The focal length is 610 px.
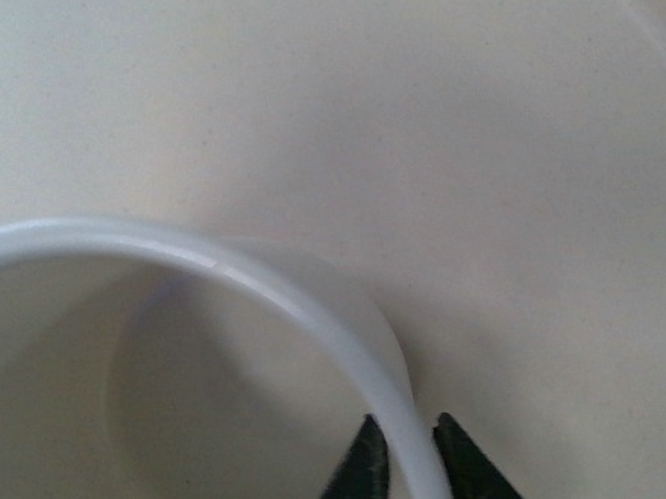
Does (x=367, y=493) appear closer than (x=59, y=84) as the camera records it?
Yes

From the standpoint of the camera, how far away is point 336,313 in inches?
2.89

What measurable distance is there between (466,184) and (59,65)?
0.380 feet

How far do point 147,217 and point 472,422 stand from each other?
0.343ft

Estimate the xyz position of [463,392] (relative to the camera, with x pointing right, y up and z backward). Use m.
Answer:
(0.036, -0.039, -0.161)

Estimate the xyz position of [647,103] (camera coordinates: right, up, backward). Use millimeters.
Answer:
(86, 40, -165)

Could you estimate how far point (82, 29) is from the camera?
173 mm

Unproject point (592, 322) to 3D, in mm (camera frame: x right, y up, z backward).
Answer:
(71, -20, -161)

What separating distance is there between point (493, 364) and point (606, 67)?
87mm

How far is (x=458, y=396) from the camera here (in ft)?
0.528

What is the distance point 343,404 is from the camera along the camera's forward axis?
0.161 metres

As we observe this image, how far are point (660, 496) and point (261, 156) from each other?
0.473 feet

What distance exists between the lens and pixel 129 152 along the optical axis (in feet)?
0.556

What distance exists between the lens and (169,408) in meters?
0.163

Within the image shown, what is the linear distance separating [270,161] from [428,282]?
0.054 meters

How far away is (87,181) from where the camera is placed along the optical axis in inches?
6.67

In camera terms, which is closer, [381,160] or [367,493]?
[367,493]

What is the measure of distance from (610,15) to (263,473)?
15.8 cm

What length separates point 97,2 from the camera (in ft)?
0.567

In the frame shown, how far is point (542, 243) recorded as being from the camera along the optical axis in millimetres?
163
